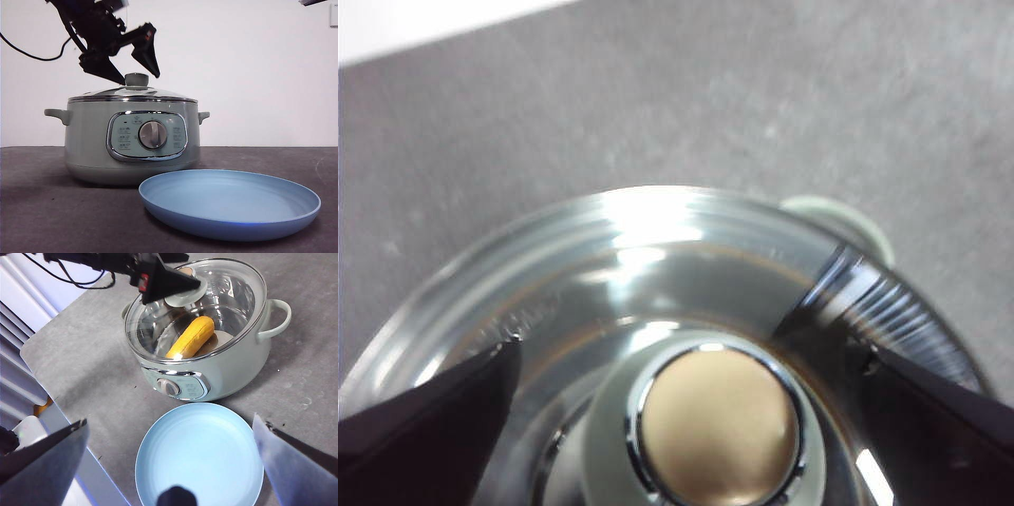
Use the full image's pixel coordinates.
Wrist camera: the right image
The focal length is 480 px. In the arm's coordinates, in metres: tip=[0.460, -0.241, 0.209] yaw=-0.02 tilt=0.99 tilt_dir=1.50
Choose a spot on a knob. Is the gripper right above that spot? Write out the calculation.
Knob: at (717, 422)
Where the gripper would land: (684, 350)
Offset right in the picture ≈ 0.008 m
Offset up in the picture ≈ -0.020 m
Picture right, in the arm's axes = (cos(yaw), sin(yaw)) = (cos(-0.02), sin(-0.02)) = (1.000, -0.020)
Picture up, in the arm's axes = (-sin(yaw), cos(yaw)) = (0.020, 1.000)
Move = offset right × picture right + offset up × picture up = 0.008 × (1.000, -0.020) + (-0.020) × (0.020, 1.000) = (0.008, -0.020) m
Goal = tip + move = (0.460, -0.241) + (0.008, -0.020) = (0.468, -0.261) m
Distance to move = √(0.008² + (-0.020)²) = 0.022 m
Lined up (within 0.02 m)? 0.022 ≥ 0.02, so no
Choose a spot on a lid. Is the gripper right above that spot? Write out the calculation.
Lid: at (654, 242)
Where the gripper would land: (684, 350)
Offset right in the picture ≈ -0.010 m
Offset up in the picture ≈ 0.079 m
Picture right, in the arm's axes = (cos(yaw), sin(yaw)) = (cos(-0.02), sin(-0.02)) = (1.000, -0.020)
Picture up, in the arm's axes = (-sin(yaw), cos(yaw)) = (0.020, 1.000)
Move = offset right × picture right + offset up × picture up = -0.010 × (1.000, -0.020) + 0.079 × (0.020, 1.000) = (-0.008, 0.079) m
Goal = tip + move = (0.460, -0.241) + (-0.008, 0.079) = (0.452, -0.162) m
Distance to move = √((-0.008)² + 0.079²) = 0.079 m
Lined up (within 0.02 m)? 0.079 ≥ 0.02, so no
